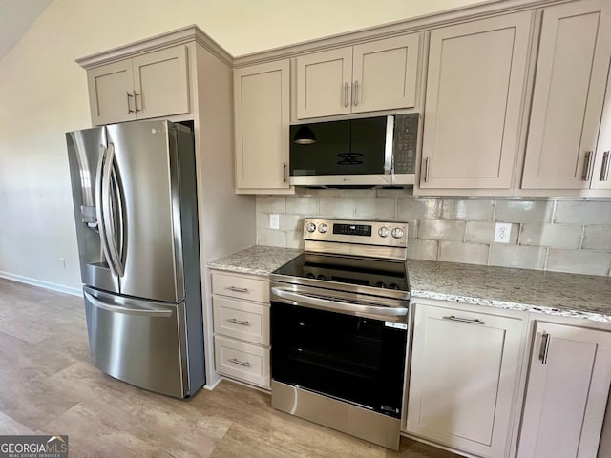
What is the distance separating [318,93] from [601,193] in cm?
159

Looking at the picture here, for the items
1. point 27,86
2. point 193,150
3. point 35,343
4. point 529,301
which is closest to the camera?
point 529,301

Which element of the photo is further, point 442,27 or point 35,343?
point 35,343

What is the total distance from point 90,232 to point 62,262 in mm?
2430

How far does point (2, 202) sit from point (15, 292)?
1.35 metres

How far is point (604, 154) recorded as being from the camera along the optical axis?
47.6 inches

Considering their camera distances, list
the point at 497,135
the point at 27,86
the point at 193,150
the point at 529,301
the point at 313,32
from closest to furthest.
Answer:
the point at 529,301
the point at 497,135
the point at 193,150
the point at 313,32
the point at 27,86

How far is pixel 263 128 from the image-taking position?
185 cm

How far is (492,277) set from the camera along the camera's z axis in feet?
4.90

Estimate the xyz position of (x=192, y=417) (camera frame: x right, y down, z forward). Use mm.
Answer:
(-725, 1208, 1631)

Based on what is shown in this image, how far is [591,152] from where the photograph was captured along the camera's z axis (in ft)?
4.02

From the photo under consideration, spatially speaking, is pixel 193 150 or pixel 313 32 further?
pixel 313 32

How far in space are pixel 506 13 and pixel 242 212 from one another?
1996 mm

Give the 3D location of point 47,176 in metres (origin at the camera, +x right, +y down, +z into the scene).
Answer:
(-3.30, -0.66, 3.25)

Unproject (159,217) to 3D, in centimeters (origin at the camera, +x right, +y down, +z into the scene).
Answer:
(-87, -7, 153)

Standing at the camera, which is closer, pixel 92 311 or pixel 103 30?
pixel 92 311

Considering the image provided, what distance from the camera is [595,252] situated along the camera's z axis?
1505mm

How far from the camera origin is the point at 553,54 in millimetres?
1235

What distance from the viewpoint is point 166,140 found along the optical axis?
1440 millimetres

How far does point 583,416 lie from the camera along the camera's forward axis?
1.12 m

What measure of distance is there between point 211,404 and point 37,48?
14.6 ft

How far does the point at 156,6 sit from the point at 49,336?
3.39m

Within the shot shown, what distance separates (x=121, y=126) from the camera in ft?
4.93
